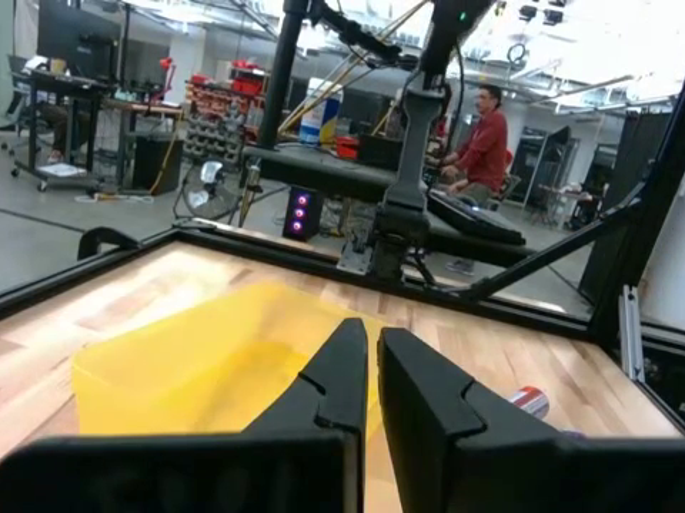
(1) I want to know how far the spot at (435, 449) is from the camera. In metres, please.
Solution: I'd say 0.067 metres.
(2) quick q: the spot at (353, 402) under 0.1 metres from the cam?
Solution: yep
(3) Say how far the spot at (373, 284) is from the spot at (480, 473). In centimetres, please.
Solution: That's roughly 85.8 centimetres.
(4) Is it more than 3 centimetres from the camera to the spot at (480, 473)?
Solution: yep
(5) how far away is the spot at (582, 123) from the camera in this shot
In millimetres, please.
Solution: 4687 millimetres, roughly.
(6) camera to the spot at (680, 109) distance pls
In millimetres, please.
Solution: Roughly 642 millimetres.
